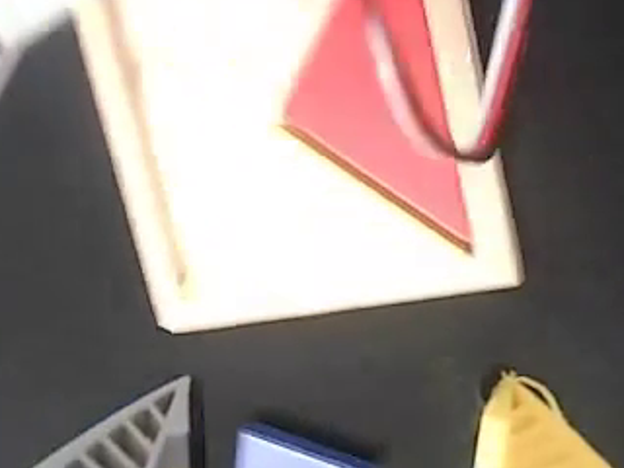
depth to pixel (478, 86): 254 mm.
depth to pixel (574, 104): 248 mm.
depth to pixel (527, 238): 262 mm.
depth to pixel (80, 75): 308 mm.
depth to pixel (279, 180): 284 mm.
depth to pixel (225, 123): 291 mm.
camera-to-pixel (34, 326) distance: 351 mm.
